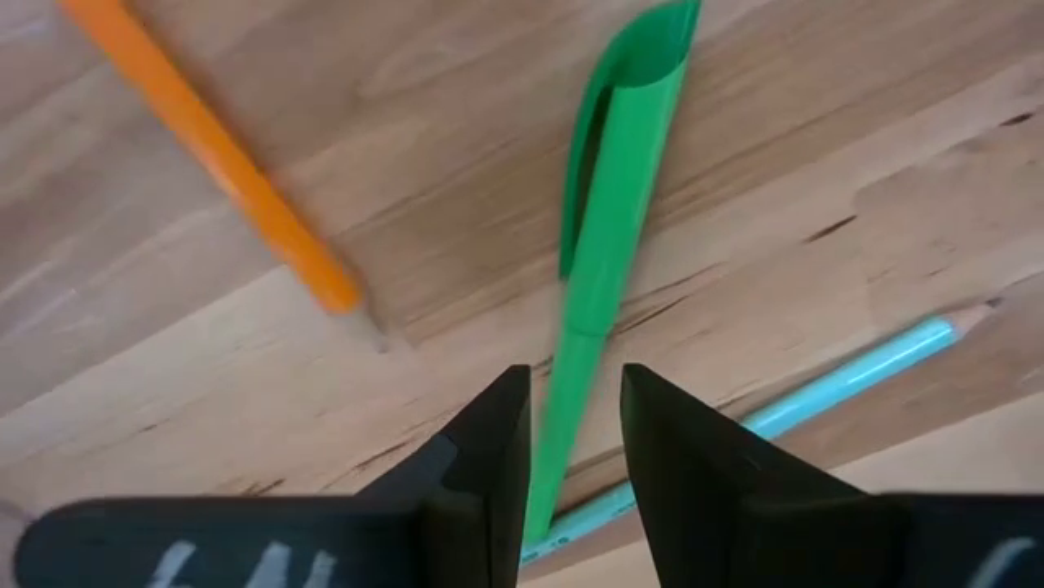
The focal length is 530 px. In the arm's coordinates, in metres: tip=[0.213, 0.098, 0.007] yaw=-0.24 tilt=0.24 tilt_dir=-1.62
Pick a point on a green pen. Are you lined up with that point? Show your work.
Green pen: pixel (607, 195)
Going straight down, the gripper lands at: (575, 341)
Error right in the picture ≈ 0.005 m
Error up in the picture ≈ 0.036 m
Picture right, in the arm's axes = (cos(yaw), sin(yaw)) = (cos(-0.24), sin(-0.24)) = (0.971, -0.238)
Picture up, in the arm's axes = (-sin(yaw), cos(yaw)) = (0.238, 0.971)
Move = error right × picture right + error up × picture up = 0.005 × (0.971, -0.238) + 0.036 × (0.238, 0.971) = (0.013, 0.034) m
New position = tip + move = (0.213, 0.098) + (0.013, 0.034) = (0.226, 0.132) m
Length of the move = √(0.013² + 0.034²) = 0.036 m
Lined up (within 0.02 m)? 0.036 ≥ 0.02, so no
